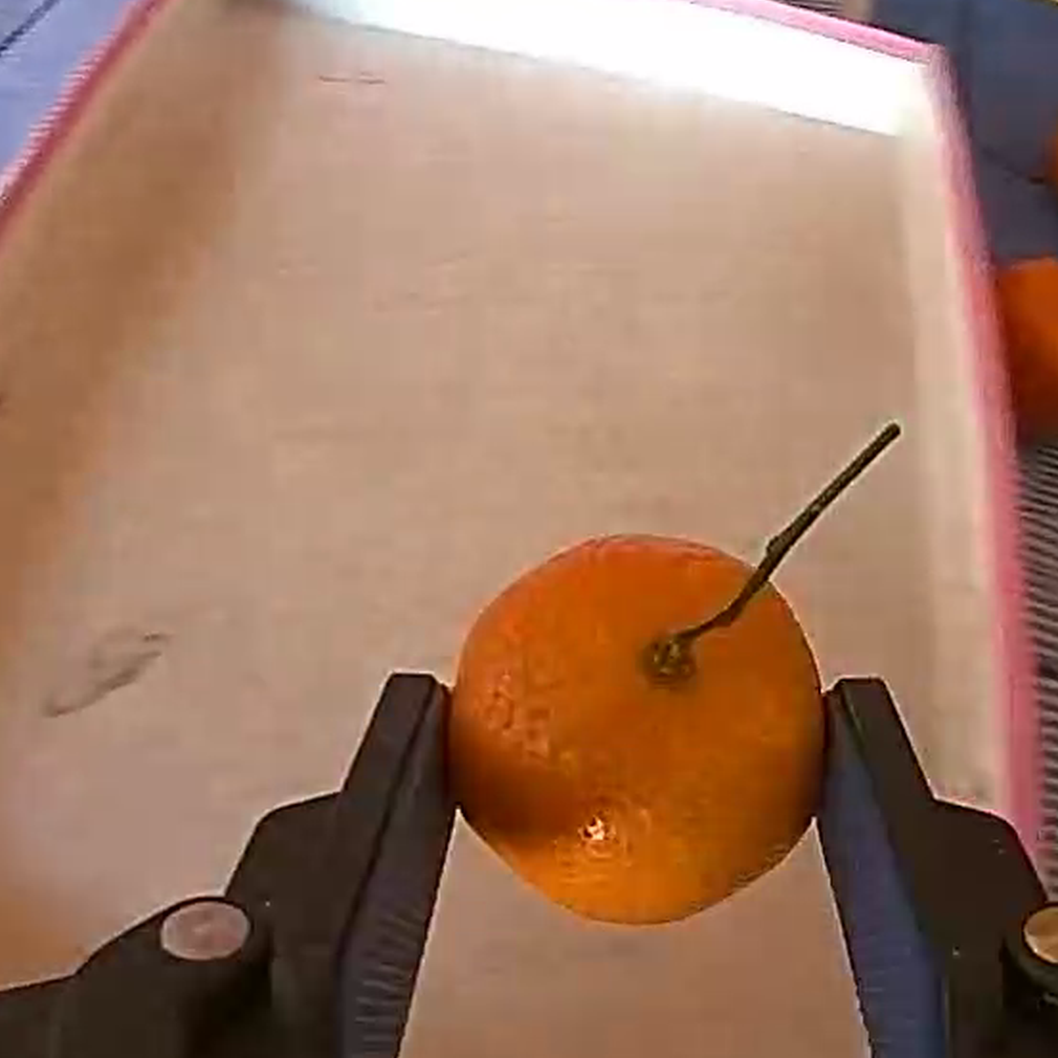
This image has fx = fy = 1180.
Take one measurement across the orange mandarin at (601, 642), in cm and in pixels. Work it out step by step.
Physical span ≈ 3.5 cm
Edges: (481, 615), (821, 691)
Span in pixels = √((821 − 481)² + (691 − 615)²) = 348 px
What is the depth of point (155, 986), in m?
0.069
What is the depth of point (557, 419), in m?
0.224
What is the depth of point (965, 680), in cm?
18.7
